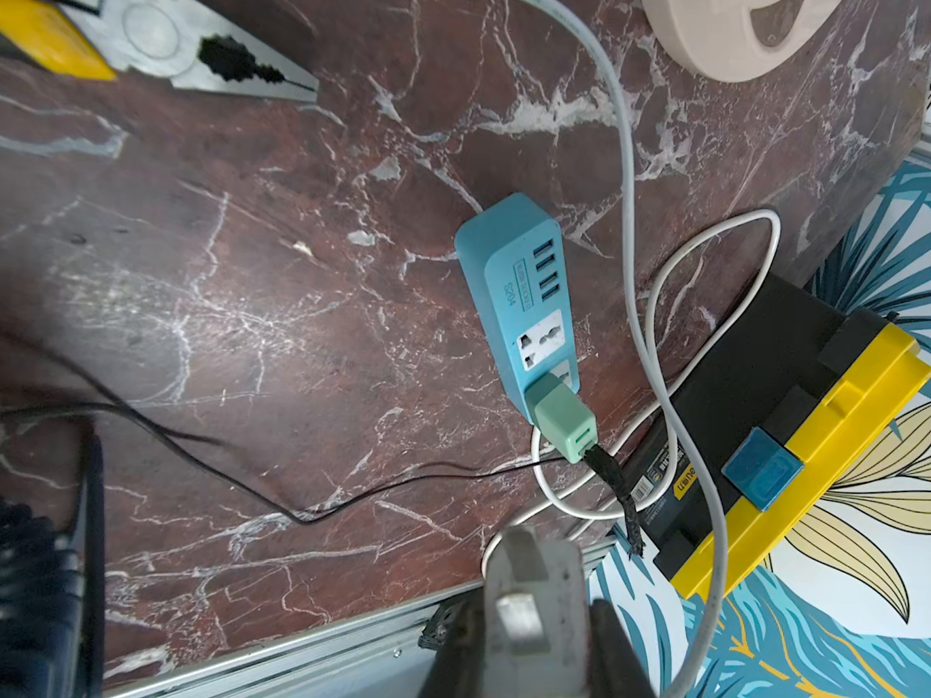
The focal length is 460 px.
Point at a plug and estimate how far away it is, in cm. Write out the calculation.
Position in the image: (563, 418)
Endpoints: (531, 385), (590, 447)
Apparent size = sqrt((590 - 531)^2 + (447 - 385)^2) = 86 px
Physical size ≈ 5.5 cm
Distance from the camera = focal length * physical size / apparent size = 460 * 5.5 / 86 = 29.4 cm
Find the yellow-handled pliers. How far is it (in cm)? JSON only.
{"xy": [146, 30], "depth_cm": 12.4}
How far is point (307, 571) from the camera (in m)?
0.33
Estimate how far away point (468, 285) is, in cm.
26.4
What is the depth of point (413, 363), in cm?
27.8
